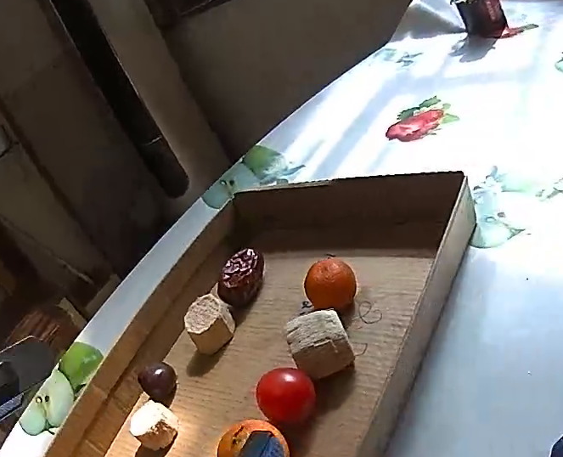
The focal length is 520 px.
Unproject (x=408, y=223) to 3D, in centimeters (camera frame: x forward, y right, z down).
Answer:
(32.7, 8.0, -0.3)

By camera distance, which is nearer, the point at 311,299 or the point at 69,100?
the point at 311,299

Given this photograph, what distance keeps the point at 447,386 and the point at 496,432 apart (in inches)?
1.41

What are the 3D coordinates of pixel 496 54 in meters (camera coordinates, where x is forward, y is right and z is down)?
(0.517, 0.223, -0.198)

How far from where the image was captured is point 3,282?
1.819m

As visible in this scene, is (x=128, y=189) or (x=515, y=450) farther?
(x=128, y=189)

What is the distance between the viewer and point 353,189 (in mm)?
344

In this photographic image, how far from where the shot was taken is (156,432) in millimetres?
277

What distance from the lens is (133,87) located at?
5.869 ft

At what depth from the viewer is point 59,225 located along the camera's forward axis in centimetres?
192.3

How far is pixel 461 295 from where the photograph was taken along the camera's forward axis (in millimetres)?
266

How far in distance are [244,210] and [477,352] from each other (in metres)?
0.231

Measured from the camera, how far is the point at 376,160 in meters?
0.434

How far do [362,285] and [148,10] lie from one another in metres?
1.829

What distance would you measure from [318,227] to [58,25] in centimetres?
181.2

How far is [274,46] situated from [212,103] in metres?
0.473

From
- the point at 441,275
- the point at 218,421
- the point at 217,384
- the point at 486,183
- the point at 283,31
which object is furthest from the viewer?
the point at 283,31

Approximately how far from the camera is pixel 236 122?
82.35 inches

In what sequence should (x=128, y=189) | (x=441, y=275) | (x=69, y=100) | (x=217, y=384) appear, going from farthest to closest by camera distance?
1. (x=128, y=189)
2. (x=69, y=100)
3. (x=217, y=384)
4. (x=441, y=275)

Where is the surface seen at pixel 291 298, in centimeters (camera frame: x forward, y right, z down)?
(33.0, 0.6, 4.4)

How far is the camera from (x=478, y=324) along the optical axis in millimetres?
245

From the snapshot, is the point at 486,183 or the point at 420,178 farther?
the point at 486,183

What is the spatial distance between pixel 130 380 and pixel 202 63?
1.814m
